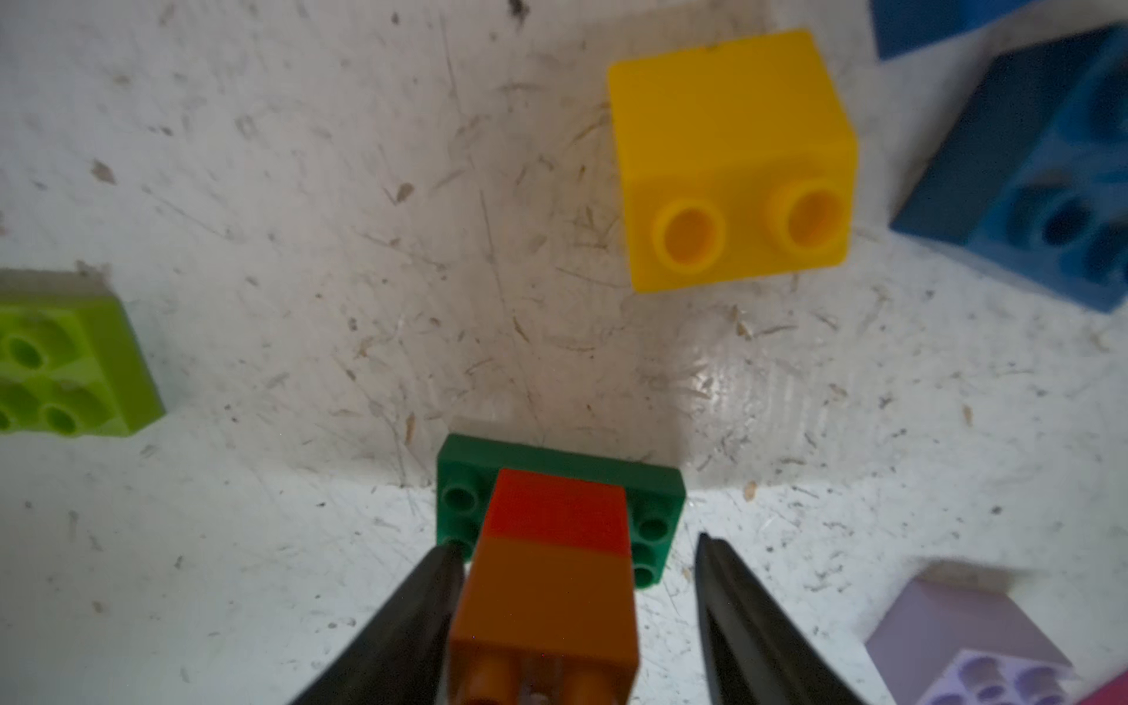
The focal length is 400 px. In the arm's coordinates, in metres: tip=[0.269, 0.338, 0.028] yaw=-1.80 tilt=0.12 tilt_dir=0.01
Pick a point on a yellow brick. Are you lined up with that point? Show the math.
Yellow brick: at (773, 214)
Going straight down, the gripper lands at: (577, 505)
Offset right in the picture ≈ 0.030 m
Offset up in the picture ≈ 0.077 m
Picture right, in the arm's axes = (cos(yaw), sin(yaw)) = (cos(-1.80), sin(-1.80)) = (-0.227, -0.974)
Picture up, in the arm's axes = (-sin(yaw), cos(yaw)) = (0.974, -0.227)
Move = offset right · picture right + offset up · picture up = 0.030 · (-0.227, -0.974) + 0.077 · (0.974, -0.227) = (0.068, -0.047) m
Goal = tip + move = (0.269, 0.338) + (0.068, -0.047) = (0.337, 0.291) m
Distance to move = √(0.068² + (-0.047)²) = 0.083 m
Lined up (within 0.02 m)? 0.083 ≥ 0.02, so no
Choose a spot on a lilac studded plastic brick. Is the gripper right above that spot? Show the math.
Lilac studded plastic brick: at (957, 650)
Going straight down, the gripper lands at: (577, 505)
Offset right in the picture ≈ 0.102 m
Offset up in the picture ≈ -0.028 m
Picture right, in the arm's axes = (cos(yaw), sin(yaw)) = (cos(-1.80), sin(-1.80)) = (-0.227, -0.974)
Picture up, in the arm's axes = (-sin(yaw), cos(yaw)) = (0.974, -0.227)
Move = offset right · picture right + offset up · picture up = 0.102 · (-0.227, -0.974) + (-0.028) · (0.974, -0.227) = (-0.050, -0.093) m
Goal = tip + move = (0.269, 0.338) + (-0.050, -0.093) = (0.219, 0.245) m
Distance to move = √((-0.050)² + (-0.093)²) = 0.106 m
Lined up (within 0.02 m)? 0.106 ≥ 0.02, so no
